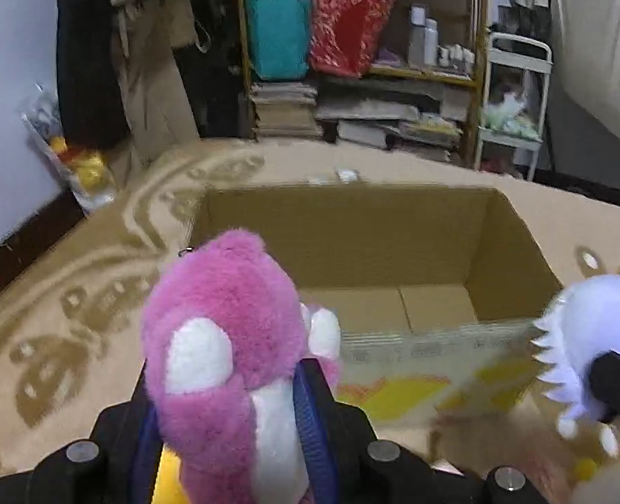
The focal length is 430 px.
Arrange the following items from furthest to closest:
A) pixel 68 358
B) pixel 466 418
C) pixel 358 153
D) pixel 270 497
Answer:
1. pixel 358 153
2. pixel 68 358
3. pixel 466 418
4. pixel 270 497

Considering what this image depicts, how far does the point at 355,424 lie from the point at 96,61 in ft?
3.81

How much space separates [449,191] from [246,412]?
28.1 cm

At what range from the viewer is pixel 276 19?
101.4 centimetres

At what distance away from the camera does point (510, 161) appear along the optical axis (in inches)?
52.13

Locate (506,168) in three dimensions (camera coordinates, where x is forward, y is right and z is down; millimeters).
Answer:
(1301, 665, -273)

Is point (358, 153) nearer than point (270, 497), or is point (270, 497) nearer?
point (270, 497)

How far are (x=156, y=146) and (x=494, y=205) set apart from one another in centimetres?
110.7

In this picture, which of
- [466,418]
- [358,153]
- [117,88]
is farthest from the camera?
[117,88]

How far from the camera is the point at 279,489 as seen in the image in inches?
3.80

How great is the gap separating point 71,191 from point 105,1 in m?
0.68

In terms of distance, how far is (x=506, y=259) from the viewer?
317mm

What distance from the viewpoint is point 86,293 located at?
15.47 inches

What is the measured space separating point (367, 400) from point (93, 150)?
113.3 centimetres

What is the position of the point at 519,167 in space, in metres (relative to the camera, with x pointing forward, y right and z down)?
(1.305, 0.718, -0.281)

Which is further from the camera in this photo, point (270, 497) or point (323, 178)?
point (323, 178)

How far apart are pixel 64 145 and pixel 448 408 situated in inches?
46.23

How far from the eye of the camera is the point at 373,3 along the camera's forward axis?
946mm

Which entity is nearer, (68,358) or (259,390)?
(259,390)

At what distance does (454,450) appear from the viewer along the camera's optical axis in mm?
272

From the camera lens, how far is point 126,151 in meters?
1.16

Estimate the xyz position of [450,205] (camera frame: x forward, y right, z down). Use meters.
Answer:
(0.337, 0.117, -0.037)

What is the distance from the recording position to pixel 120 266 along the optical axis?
1.411 ft
